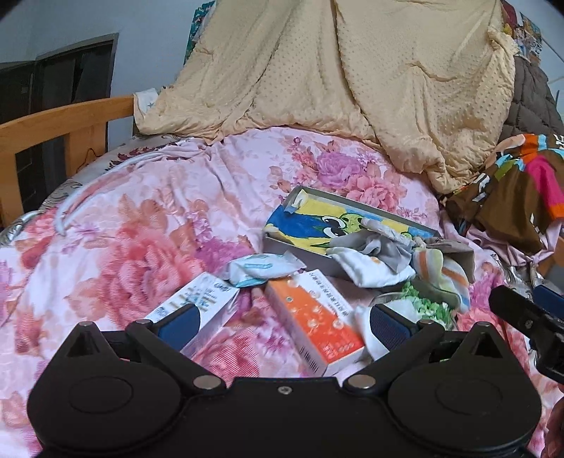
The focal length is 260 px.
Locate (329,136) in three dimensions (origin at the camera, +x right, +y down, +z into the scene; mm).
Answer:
(125, -299, 694)

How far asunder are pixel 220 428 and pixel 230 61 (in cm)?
106.0

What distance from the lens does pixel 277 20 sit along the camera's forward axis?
740mm

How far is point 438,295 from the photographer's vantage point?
0.321 meters

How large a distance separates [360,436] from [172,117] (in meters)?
0.736

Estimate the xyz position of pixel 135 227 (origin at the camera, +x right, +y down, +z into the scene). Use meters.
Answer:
(-0.175, -0.018, 0.274)

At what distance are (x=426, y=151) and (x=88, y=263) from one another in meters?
0.744

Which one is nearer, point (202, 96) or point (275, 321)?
point (275, 321)

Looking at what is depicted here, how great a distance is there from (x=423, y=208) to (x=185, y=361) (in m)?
0.730

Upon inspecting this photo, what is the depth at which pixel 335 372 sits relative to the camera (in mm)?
245

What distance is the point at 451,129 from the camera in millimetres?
681

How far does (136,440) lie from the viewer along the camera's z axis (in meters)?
0.035

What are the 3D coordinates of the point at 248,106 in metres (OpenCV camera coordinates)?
(-0.110, -0.410, 0.709)

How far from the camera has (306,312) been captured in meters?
0.283

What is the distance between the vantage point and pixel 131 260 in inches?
9.56

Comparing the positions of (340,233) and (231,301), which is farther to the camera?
(340,233)

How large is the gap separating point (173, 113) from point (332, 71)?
1.755ft

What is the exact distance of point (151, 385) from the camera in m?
0.054

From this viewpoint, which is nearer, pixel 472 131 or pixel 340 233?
pixel 340 233

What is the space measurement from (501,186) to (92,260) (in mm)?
805

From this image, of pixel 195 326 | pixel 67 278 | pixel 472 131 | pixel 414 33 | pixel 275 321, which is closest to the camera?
pixel 195 326

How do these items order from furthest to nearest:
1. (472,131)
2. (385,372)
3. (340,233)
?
(472,131) → (340,233) → (385,372)

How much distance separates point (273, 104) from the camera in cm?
69.8
